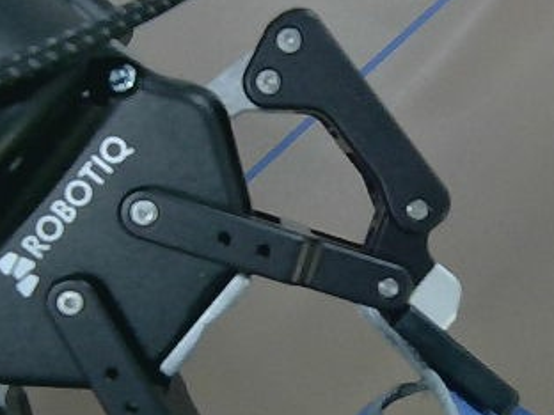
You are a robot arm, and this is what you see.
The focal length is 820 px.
Query: Estimate the distance between the camera and pixel (178,105). Report lengths in inches.
Result: Around 7.6 inches
Query: Please report the distance between the lens and pixel (522,305). Report lengths in inches.
Result: Around 22.0 inches
Query: Which is further off, pixel (373,39) or pixel (100,392)?
Result: Pixel (373,39)
Query: Relative to the camera, is pixel (462,302) farther off than pixel (345,116)? Yes or no?
Result: Yes
